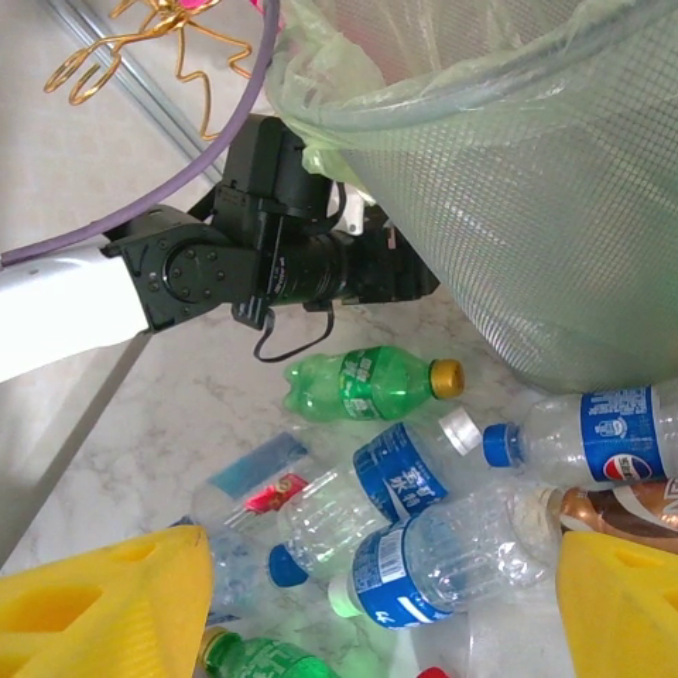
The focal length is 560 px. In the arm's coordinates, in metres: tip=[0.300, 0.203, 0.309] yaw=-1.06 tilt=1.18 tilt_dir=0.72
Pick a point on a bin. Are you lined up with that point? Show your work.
Bin: at (608, 212)
Where the gripper would land if it went straight down: below the image
Error right in the image ≈ 0.061 m
Error up in the image ≈ 0.162 m
Image right, in the arm's axes = (cos(yaw), sin(yaw)) = (cos(-1.06), sin(-1.06)) = (0.489, -0.872)
Image up, in the arm's axes = (-sin(yaw), cos(yaw)) = (0.872, 0.489)
Move = error right · image right + error up · image up = 0.061 · (0.489, -0.872) + 0.162 · (0.872, 0.489) = (0.171, 0.026) m
New position = tip + move = (0.300, 0.203) + (0.171, 0.026) = (0.471, 0.229) m
Length of the move = √(0.171² + 0.026²) = 0.173 m
Lined up (within 0.02 m)? 0.173 ≥ 0.02, so no
